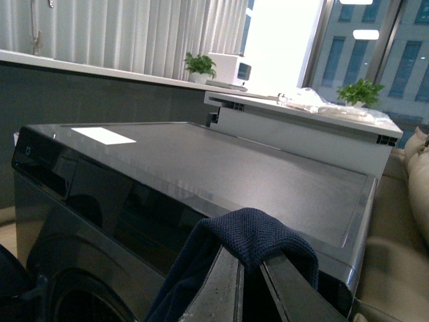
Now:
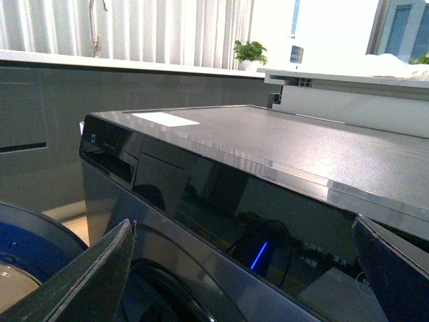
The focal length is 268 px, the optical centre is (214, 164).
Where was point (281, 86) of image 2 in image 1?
[218, 107]
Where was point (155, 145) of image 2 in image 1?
[90, 164]
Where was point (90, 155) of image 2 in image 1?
[24, 166]
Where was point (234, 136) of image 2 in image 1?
[165, 157]
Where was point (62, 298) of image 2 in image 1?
on the gripper
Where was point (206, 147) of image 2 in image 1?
[136, 169]
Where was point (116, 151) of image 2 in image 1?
[51, 165]
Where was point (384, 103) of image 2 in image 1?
[300, 131]
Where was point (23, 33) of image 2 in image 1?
out of view
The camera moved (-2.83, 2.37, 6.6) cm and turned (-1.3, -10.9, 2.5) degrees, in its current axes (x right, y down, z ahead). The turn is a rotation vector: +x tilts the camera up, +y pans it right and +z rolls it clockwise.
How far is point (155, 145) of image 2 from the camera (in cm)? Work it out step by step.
Same point in image 1: (90, 164)
Lens distortion: small
Corrected for the turn = (90, 164) rotated by (1.3, 10.9, -2.5) degrees = (147, 162)
Parallax in y = 162 - 145 = 17 px
Pixels from centre = 162 - 164 = -2 px
Depth = (focal length * move down - pixels from centre * move ahead) / parallax = (268 * 2.37 - (-2) * 6.6) / 17 = (635.16 - (-13.2)) / 17 = 648.36 / 17 = 38.1 cm
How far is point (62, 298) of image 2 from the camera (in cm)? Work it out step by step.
Same point in image 1: it moves with the camera, so can't triangulate
Estimated depth: about 6.3 cm
